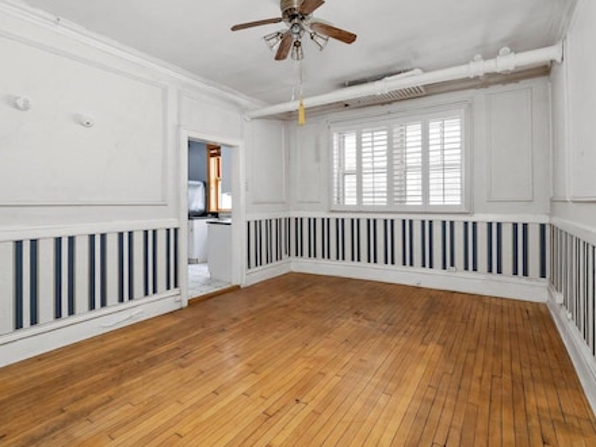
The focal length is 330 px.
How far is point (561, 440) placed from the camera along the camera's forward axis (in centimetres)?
172

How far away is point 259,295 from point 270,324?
3.50 feet

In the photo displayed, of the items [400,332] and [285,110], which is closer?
[400,332]

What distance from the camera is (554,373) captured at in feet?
7.68

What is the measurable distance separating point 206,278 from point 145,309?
1.86 metres

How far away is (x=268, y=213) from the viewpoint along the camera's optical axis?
5423mm

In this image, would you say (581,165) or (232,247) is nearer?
(581,165)

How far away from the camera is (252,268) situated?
16.7 ft

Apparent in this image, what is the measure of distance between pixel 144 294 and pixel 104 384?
1370 millimetres

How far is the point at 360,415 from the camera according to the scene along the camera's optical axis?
1.95 meters

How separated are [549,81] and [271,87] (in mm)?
3440

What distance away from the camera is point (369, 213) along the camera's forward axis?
16.8 ft

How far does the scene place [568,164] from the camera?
2624 millimetres

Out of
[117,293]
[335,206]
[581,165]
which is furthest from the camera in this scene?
[335,206]

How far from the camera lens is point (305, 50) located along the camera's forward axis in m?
3.34

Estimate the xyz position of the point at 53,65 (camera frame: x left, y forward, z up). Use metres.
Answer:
(2.13, 2.79, 1.38)

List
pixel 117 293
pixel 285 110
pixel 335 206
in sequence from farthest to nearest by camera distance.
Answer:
pixel 335 206 > pixel 285 110 > pixel 117 293

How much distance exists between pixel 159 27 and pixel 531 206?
454 centimetres

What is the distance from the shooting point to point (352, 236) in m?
5.26

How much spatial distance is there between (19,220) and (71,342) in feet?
3.78

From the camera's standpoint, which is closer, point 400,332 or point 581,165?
point 581,165

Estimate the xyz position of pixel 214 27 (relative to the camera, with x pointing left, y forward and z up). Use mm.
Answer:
(759, 2866, 1785)

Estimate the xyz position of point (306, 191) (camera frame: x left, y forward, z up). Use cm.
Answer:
(-15, 572, 58)
